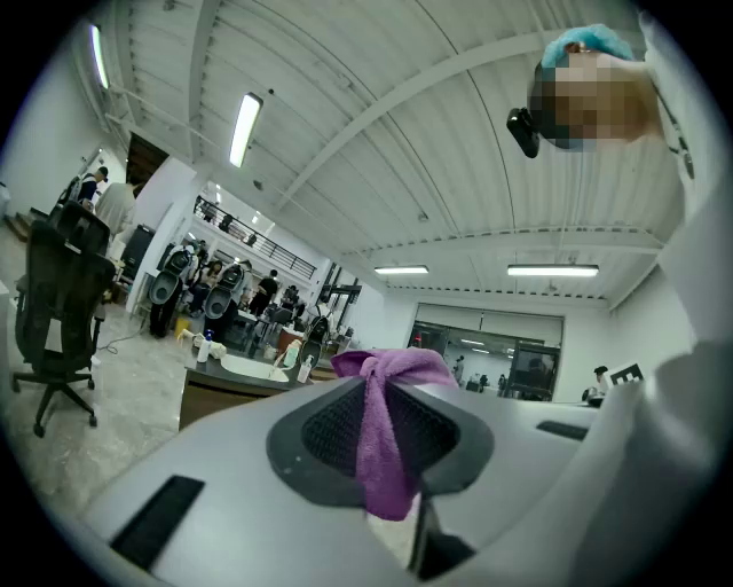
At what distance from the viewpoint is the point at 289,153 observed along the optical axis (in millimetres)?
1718

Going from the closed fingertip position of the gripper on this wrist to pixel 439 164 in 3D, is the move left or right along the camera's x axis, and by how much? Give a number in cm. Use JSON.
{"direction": "right", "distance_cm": 66.4}

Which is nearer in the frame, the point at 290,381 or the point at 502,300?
the point at 290,381

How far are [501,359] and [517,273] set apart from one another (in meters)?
2.323

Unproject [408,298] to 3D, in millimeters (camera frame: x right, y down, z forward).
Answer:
(1074, 164, 4779)

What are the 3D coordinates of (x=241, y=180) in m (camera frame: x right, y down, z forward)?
(-2.345, -2.047, 2.394)

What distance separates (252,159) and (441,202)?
8.981ft

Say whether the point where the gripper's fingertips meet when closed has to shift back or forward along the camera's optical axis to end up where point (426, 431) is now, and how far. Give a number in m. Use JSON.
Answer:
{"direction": "back", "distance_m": 0.041}

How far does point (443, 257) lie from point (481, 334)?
7.071 ft

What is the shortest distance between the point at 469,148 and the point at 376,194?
1224mm

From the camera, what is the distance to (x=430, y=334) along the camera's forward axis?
14.042 feet

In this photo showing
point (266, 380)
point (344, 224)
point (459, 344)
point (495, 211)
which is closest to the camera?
point (266, 380)

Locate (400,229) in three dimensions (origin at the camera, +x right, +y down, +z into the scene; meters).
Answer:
(0.477, -0.993, 2.617)

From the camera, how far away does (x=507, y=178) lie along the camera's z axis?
1.195m

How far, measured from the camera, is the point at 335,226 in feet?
10.273

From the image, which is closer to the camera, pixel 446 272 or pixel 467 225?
pixel 467 225

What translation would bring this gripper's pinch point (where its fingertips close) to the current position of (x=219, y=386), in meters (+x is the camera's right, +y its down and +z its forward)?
(-0.741, 0.406, 0.513)

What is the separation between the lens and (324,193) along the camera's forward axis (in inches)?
91.33

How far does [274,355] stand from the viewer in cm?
302.7

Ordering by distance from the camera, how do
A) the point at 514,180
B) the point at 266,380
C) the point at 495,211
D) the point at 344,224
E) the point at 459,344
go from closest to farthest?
the point at 266,380 < the point at 514,180 < the point at 495,211 < the point at 344,224 < the point at 459,344

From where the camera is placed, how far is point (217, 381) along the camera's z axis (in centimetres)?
61.5

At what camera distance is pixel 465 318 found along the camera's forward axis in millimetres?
3869

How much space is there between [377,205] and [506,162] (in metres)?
1.631

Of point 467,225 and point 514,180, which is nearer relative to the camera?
point 514,180

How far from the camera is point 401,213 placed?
7.418 ft

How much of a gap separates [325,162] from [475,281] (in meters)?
3.364

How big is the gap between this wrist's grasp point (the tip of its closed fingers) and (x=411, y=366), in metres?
0.021
